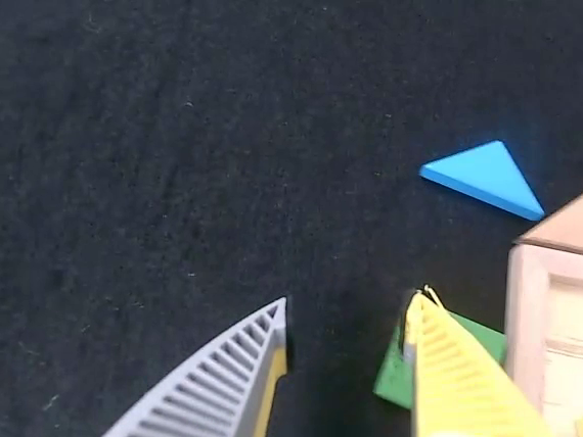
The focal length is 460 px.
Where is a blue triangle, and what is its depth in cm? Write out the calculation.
Pixel: (483, 173)
Edge pixels: (478, 199), (501, 142)
Size in the image = √((501 - 478)² + (199 - 142)²) = 61 px
True size ≈ 2.4 cm
Depth = focal length × true size / size in the image = 460 × 2.4 / 61 = 18.1 cm
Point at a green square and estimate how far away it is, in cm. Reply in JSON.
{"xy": [394, 383], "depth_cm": 14.8}
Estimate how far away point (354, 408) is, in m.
0.15
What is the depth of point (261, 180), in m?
0.17
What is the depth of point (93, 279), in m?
0.16
